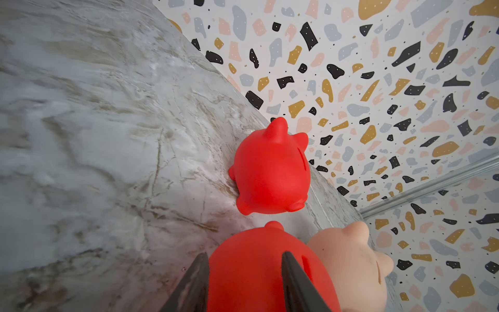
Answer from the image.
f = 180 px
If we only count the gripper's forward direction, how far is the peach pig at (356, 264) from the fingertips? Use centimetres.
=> 7 centimetres more.
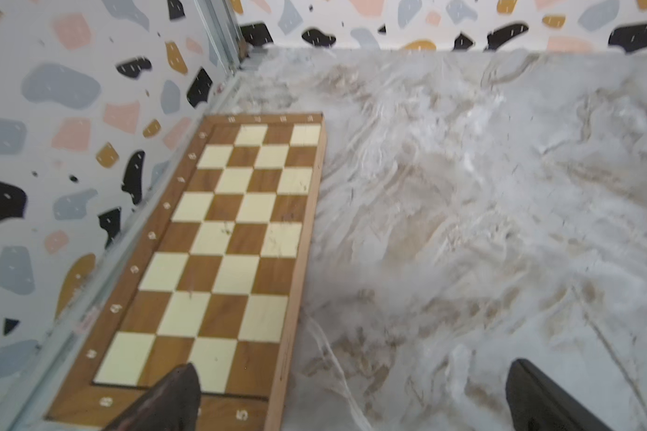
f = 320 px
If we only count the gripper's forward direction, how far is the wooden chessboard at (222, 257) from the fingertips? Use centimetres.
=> 11 centimetres more.
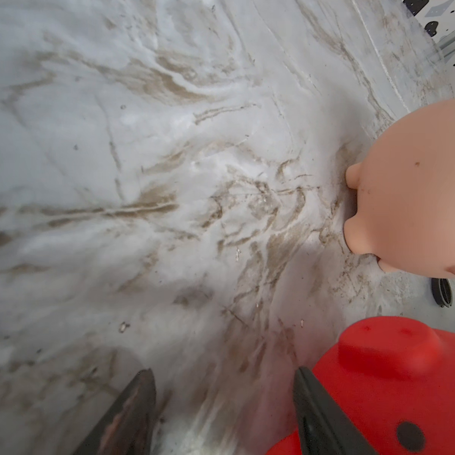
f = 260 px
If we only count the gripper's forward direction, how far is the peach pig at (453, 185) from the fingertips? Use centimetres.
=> 8 centimetres more.
